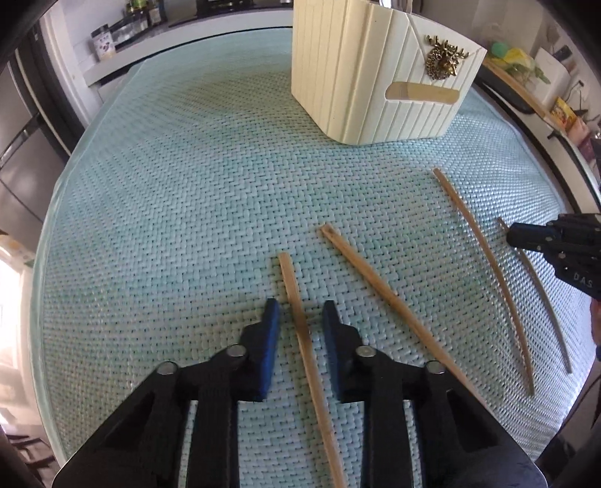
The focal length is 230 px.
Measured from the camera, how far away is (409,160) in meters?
0.177

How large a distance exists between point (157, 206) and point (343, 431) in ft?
0.631

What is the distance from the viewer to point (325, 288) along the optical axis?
130 mm

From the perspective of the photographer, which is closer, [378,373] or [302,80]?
[378,373]

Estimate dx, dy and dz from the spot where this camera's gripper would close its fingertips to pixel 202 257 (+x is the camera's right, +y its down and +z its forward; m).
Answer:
(-0.059, -0.029, 0.005)

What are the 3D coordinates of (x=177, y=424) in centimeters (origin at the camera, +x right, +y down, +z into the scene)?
(-3.3, 4.8, 4.3)

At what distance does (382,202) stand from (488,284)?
0.107m

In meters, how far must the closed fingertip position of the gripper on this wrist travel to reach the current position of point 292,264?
0.026

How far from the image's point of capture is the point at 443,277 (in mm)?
134

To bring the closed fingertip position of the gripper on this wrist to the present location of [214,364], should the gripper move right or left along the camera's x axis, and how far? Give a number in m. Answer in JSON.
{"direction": "left", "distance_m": 0.029}

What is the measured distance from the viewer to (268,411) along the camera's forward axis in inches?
3.95

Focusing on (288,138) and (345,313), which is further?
(288,138)

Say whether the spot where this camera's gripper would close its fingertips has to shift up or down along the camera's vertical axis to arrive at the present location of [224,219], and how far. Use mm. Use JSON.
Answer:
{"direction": "up", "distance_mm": 54}

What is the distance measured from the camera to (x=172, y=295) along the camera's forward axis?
4.88 inches

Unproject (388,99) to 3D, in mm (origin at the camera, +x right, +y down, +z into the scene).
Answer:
(67, -111, 138)

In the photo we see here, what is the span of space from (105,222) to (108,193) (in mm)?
33

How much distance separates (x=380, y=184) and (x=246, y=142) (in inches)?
4.54

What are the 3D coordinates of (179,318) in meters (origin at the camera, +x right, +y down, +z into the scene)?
(-0.070, 0.041, 0.119)

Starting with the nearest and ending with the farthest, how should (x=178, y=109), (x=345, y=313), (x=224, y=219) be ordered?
(x=345, y=313) → (x=224, y=219) → (x=178, y=109)

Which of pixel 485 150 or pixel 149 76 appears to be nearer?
pixel 485 150

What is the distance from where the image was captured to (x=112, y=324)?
4.43 inches

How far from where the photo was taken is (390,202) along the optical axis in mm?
157

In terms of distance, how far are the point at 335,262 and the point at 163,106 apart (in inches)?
10.81

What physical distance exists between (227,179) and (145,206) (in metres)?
0.069

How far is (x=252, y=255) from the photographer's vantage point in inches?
5.40

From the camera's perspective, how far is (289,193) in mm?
157

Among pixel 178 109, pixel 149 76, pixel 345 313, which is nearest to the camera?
pixel 345 313
